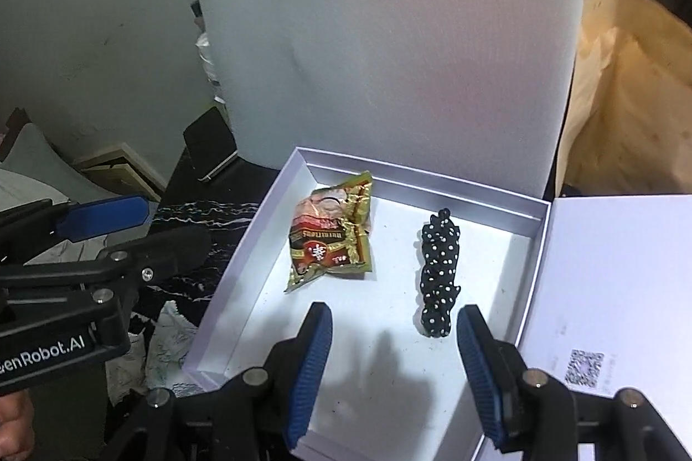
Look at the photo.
1. Which direction, left or right, must x grow across the image so that the qr code gets a larger x than the polka-dot cloth roll?
right
2. After img = np.fliplr(img), which side of the polka-dot cloth roll is the qr code on, right or left?
left
3. Imagine walking toward the camera from a point far beyond both objects along its line of sight. Which would you reach second, the qr code or the polka-dot cloth roll?
the qr code
4. If only the left half of the picture were blacked out, would the brown paper bag at <661, 104> be mostly blacked out too?
no
5. For someone facing the lens head-on, which arm, left or right, could reach the brown paper bag at <661, 104> without crossing their body?
left
